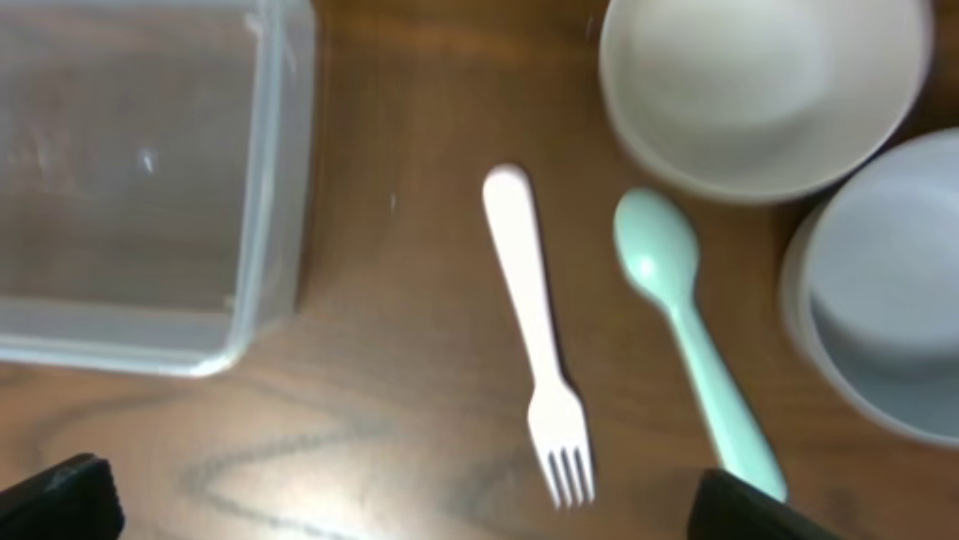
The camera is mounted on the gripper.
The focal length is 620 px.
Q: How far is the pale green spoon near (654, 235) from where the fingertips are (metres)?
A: approx. 0.228 meters
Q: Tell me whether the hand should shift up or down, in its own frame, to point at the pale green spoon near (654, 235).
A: down
